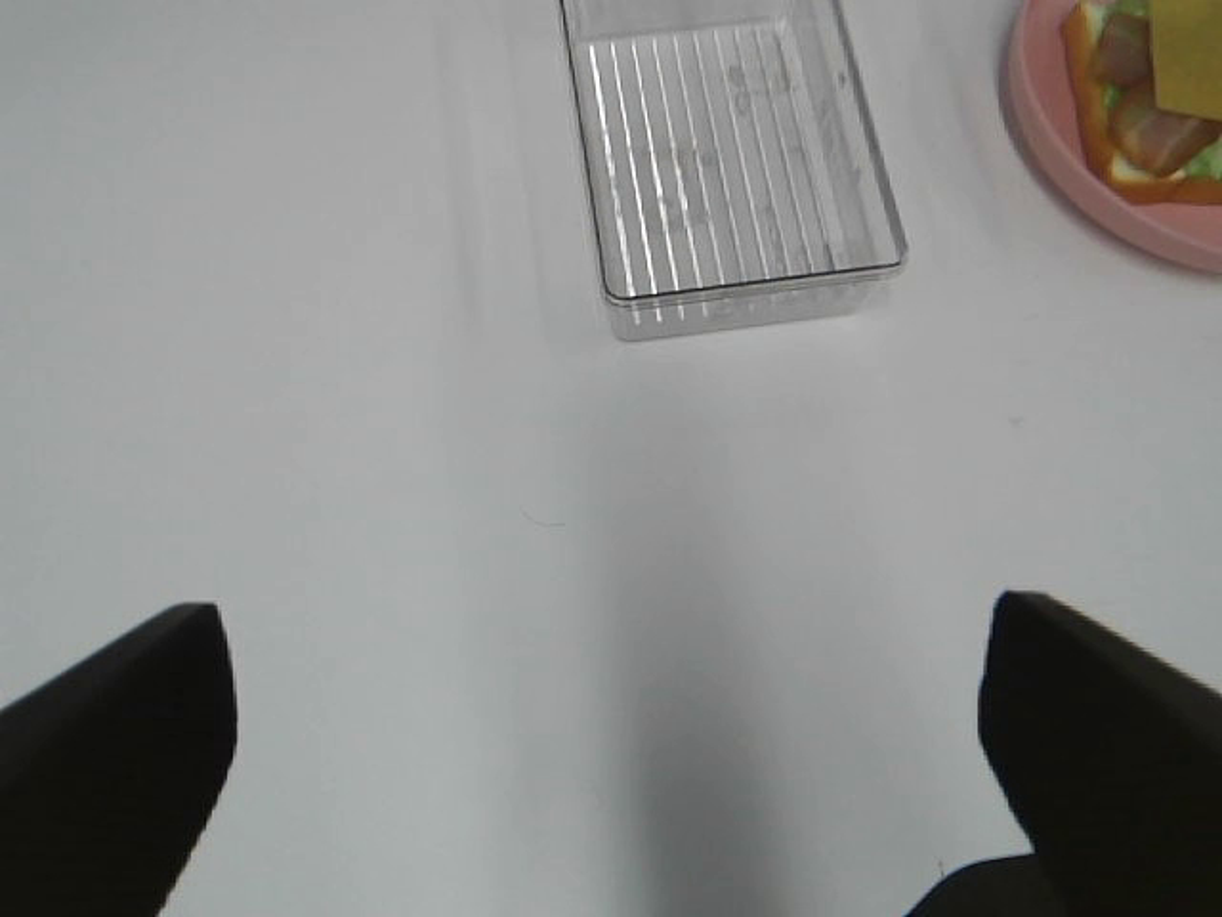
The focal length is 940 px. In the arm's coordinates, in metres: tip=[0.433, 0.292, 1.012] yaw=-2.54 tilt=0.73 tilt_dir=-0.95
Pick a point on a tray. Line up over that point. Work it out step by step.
Tray: at (734, 161)
Spot straight below the gripper: (604, 740)
Offset right in the picture ≈ 0.063 m
Offset up in the picture ≈ 0.277 m
Picture right, in the arm's axes = (cos(yaw), sin(yaw)) = (cos(-2.54), sin(-2.54)) = (-0.824, -0.566)
Picture up, in the arm's axes = (-sin(yaw), cos(yaw)) = (0.566, -0.824)
Move = offset right * picture right + offset up * picture up = 0.063 * (-0.824, -0.566) + 0.277 * (0.566, -0.824) = (0.105, -0.264) m
New position = tip + move = (0.433, 0.292) + (0.105, -0.264) = (0.538, 0.028) m
Length of the move = sqrt(0.105^2 + (-0.264)^2) = 0.284 m
Already lined up (within 0.02 m)? 0.284 >= 0.02, so no
